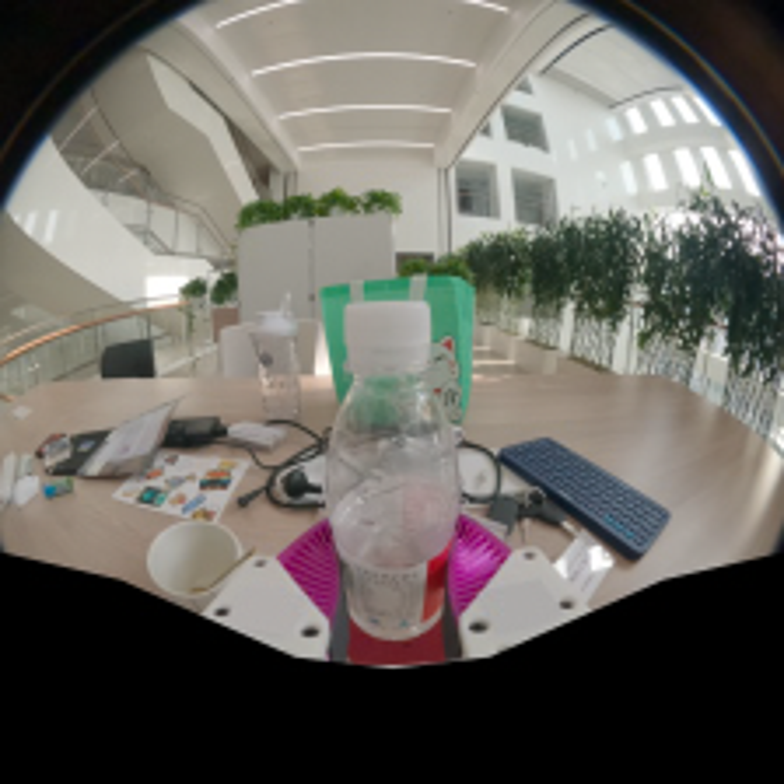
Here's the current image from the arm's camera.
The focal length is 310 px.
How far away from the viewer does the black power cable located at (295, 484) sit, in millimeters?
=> 336 mm
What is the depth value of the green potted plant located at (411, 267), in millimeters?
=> 2719 mm
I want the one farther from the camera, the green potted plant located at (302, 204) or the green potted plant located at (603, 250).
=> the green potted plant located at (302, 204)
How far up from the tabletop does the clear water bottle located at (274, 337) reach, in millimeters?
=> 197 mm
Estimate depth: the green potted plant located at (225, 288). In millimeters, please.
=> 2750 mm
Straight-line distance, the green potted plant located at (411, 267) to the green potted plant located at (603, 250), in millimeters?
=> 1834 mm
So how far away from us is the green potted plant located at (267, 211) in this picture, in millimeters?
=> 2473 mm
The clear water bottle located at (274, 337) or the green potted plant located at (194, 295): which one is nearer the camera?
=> the clear water bottle
